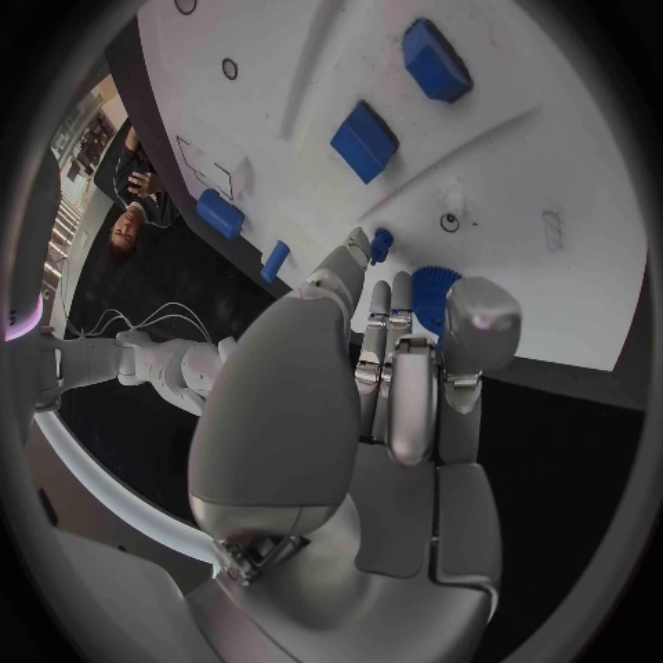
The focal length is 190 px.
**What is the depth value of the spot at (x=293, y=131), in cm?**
The spot at (x=293, y=131) sits about 8.7 cm away.

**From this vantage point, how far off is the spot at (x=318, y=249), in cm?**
It's about 18.6 cm away.

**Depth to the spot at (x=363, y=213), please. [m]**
0.110 m or so.

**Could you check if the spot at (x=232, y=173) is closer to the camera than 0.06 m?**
no

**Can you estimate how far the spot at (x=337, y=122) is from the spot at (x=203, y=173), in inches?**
About 6.3 in.

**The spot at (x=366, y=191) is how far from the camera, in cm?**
Estimated at 9.4 cm.

